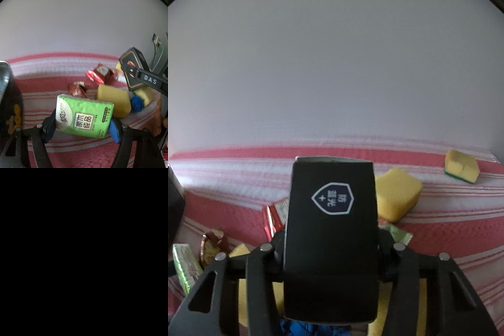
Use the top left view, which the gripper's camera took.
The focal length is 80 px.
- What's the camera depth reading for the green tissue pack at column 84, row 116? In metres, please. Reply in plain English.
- The green tissue pack at column 84, row 116 sits about 0.08 metres away.
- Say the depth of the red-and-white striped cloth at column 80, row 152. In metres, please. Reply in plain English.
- 0.09 metres from the camera.
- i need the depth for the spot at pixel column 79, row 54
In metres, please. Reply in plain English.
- Somewhere near 0.33 metres.
